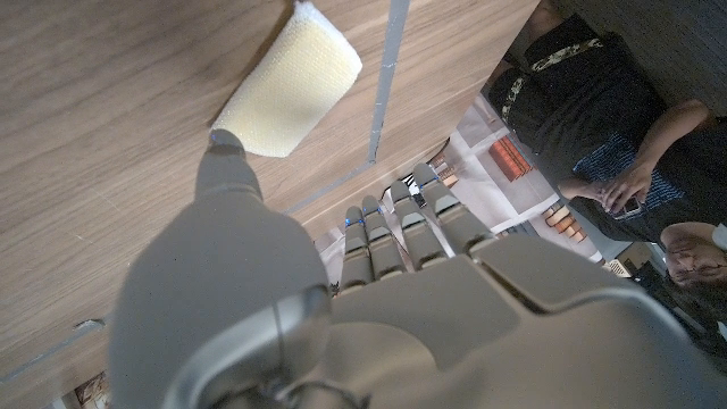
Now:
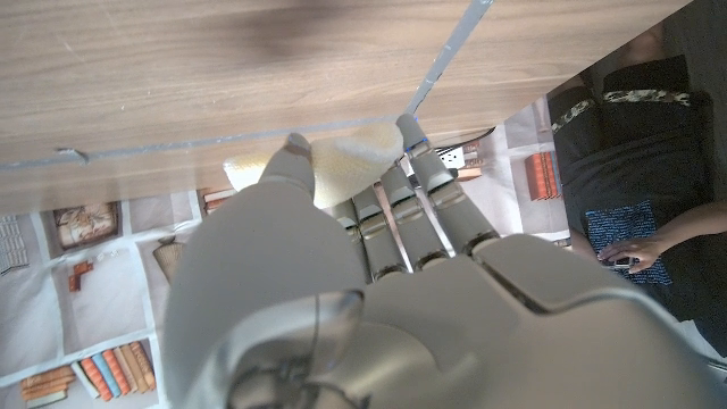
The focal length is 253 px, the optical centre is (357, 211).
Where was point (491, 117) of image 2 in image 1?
[443, 131]
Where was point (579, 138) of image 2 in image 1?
[530, 109]
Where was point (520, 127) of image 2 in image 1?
[472, 127]
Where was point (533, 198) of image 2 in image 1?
[511, 179]
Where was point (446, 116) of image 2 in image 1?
[404, 147]
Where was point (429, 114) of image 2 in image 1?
[390, 152]
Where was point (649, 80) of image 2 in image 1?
[560, 41]
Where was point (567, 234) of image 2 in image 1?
[556, 197]
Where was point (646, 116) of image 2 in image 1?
[575, 69]
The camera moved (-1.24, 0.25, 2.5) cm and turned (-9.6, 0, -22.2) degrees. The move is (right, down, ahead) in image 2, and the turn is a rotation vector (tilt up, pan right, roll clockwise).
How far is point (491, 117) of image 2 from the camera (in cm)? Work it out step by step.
Same point in image 1: (443, 131)
Lens distortion: small, but non-square pixels can throw off triangulation
Depth: about 44.9 cm
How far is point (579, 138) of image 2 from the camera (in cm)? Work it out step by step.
Same point in image 1: (530, 109)
Lens distortion: small, but non-square pixels can throw off triangulation
Depth: about 104.3 cm
